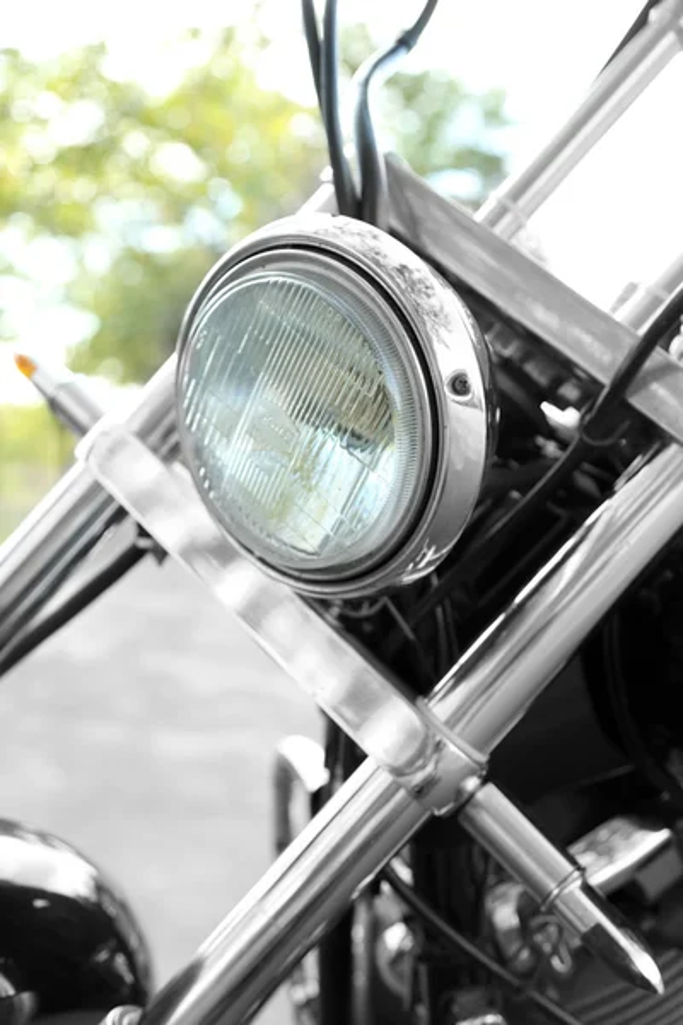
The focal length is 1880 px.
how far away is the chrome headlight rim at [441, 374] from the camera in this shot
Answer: 80.6 cm.
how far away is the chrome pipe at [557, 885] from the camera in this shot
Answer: 88.1 cm.
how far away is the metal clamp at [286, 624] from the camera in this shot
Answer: 90.9 cm.
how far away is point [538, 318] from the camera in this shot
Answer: 90.2 cm.
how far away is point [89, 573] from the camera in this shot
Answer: 113.3 cm.
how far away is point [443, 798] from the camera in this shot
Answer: 86.7 cm.
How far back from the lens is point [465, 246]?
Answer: 91.8 cm.
